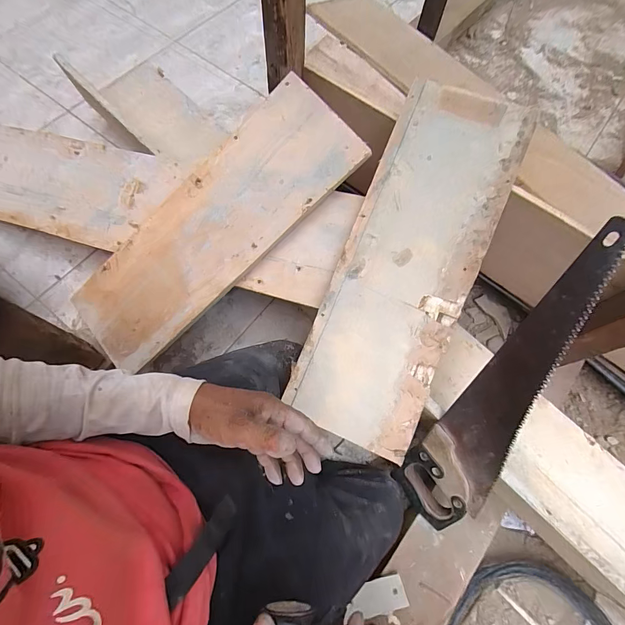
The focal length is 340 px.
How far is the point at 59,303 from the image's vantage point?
74.4 cm

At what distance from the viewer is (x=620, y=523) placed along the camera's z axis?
565 mm

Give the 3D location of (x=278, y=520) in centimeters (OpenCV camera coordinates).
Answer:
(-4.4, 26.9, 44.3)

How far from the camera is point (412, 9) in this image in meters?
1.209

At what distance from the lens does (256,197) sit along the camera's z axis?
1.897ft

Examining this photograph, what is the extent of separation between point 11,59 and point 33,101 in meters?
0.170

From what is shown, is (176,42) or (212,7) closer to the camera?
(176,42)

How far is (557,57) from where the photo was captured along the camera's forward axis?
1098 mm

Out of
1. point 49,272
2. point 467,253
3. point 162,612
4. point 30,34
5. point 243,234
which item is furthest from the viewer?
point 30,34

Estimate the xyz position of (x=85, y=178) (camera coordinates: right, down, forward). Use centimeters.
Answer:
(-45.4, -26.8, 68.3)

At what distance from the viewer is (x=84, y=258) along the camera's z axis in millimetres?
777

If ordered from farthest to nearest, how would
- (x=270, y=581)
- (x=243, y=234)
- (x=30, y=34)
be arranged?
(x=30, y=34) > (x=243, y=234) > (x=270, y=581)

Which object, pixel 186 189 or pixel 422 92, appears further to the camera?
pixel 186 189

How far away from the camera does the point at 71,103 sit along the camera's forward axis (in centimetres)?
91.3

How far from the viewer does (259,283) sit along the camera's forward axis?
587mm

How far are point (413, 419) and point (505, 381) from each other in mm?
138

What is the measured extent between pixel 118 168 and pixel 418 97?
565 mm

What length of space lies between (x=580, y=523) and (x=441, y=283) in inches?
18.83

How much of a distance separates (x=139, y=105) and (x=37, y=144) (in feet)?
0.893

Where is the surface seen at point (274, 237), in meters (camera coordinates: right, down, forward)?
(-0.063, -0.124, 0.564)

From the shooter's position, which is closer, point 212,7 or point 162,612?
point 162,612

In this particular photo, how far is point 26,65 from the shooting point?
3.153 feet

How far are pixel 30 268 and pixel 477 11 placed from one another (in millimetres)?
1519
